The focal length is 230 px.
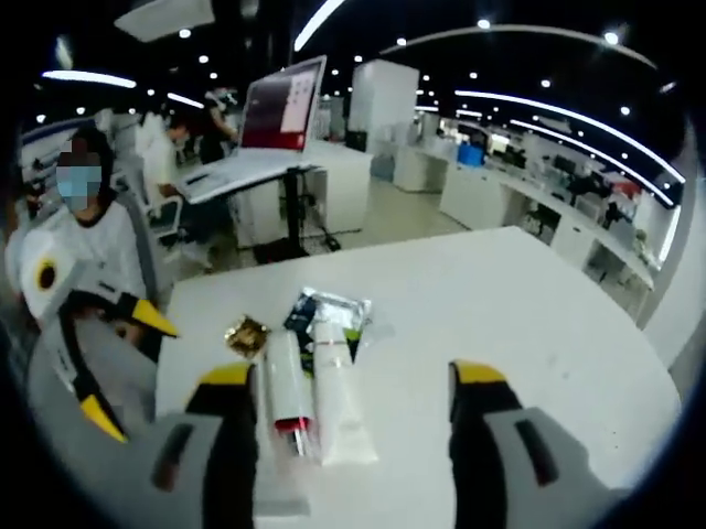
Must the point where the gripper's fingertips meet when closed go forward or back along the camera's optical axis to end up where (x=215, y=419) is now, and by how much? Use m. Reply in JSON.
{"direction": "back", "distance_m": 0.077}

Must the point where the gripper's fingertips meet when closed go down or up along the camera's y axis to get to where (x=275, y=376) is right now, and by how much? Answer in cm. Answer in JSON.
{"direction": "down", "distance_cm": 7.0}

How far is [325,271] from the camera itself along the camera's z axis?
0.447 metres

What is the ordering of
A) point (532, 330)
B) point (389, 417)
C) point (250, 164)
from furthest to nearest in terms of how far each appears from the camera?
1. point (250, 164)
2. point (532, 330)
3. point (389, 417)

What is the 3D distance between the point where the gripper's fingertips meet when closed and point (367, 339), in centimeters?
19.8

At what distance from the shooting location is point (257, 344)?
291 millimetres

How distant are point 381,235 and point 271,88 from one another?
1.828 meters

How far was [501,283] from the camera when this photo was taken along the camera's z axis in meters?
0.449

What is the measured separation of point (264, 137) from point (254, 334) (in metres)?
0.474

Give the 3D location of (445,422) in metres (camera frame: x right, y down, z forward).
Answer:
(0.109, 0.190, 0.210)

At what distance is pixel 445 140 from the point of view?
278.8cm

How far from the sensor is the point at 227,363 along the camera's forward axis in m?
0.258

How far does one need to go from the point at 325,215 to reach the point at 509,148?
15.530 feet

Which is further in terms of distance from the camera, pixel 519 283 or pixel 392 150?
pixel 392 150

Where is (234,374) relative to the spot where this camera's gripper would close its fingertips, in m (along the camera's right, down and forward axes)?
(-0.065, -0.005, -0.042)

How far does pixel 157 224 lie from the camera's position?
3.593ft

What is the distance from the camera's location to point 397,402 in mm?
237

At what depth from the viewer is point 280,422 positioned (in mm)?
178

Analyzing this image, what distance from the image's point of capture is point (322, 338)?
10.92 inches

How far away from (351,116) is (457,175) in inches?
118.76

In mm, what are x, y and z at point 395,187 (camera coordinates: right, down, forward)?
(707, -1261, 3704)

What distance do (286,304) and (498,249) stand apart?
59.5cm

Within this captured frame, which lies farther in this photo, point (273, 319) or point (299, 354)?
point (273, 319)

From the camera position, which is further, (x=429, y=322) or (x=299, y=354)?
(x=429, y=322)

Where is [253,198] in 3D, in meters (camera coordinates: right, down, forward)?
(-0.745, -0.475, 1.559)

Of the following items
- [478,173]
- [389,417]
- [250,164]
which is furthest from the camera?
[478,173]

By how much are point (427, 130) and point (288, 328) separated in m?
5.429
